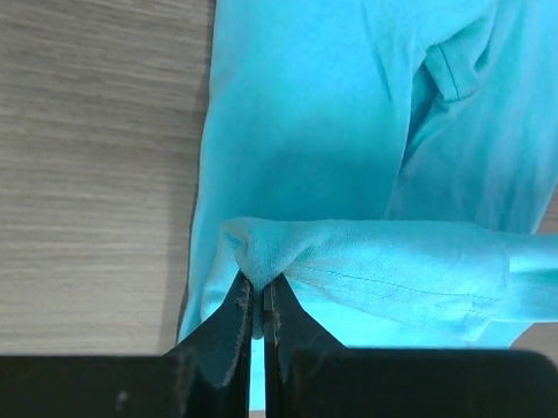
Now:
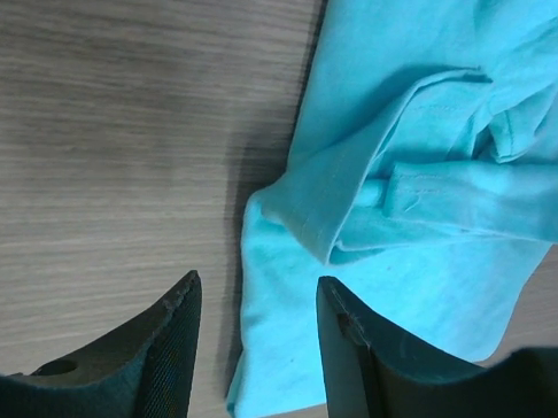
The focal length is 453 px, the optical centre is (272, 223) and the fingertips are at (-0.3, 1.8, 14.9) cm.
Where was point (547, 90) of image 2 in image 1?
[477, 23]
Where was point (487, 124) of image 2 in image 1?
[423, 61]
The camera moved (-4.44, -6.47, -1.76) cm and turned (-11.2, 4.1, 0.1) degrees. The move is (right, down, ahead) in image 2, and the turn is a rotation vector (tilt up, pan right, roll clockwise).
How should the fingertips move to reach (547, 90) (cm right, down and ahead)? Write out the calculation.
Match in image 1: (477, 23)
Lens distortion: small
Corrected for the turn = (477, 23) rotated by (11.2, -4.1, -0.1) degrees = (459, -86)
Parallax in y = -86 - 90 = -176 px
Pixels from centre = -86 - 223 = -309 px
Depth = (focal length * move down - pixels from centre * move ahead) / parallax = (453 * (-6.47) - (-309) * (-1.76)) / (-176) = (-2930.91 - 543.84) / (-176) = -3474.75 / (-176) = 19.7 cm
Right of the camera: about 12.1 cm
Down from the camera: about -5.9 cm
Offset = (right, down, depth) - fingertips = (12.1, -5.9, 19.7) - (-0.3, 1.8, 14.9) = (12.4, -7.7, 4.8) cm
Between the fingers? no
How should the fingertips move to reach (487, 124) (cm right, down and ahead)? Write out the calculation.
Match in image 1: (423, 61)
Lens distortion: small
Corrected for the turn = (423, 61) rotated by (11.2, -4.1, -0.1) degrees = (400, -43)
Parallax in y = -43 - 124 = -167 px
Pixels from centre = -43 - 223 = -266 px
Depth = (focal length * move down - pixels from centre * move ahead) / parallax = (453 * (-6.47) - (-266) * (-1.76)) / (-167) = (-2930.91 - 468.16) / (-167) = -3399.07 / (-167) = 20.4 cm
Right of the camera = (x - centre x) * depth / focal length = (487 - 272) * 20.4 / 453 = 9.7 cm
Down from the camera = (y - centre y) * depth / focal length = (124 - 223) * 20.4 / 453 = -4.5 cm
Offset = (right, down, depth) - fingertips = (9.7, -4.5, 20.4) - (-0.3, 1.8, 14.9) = (10.0, -6.3, 5.5) cm
Between the fingers? no
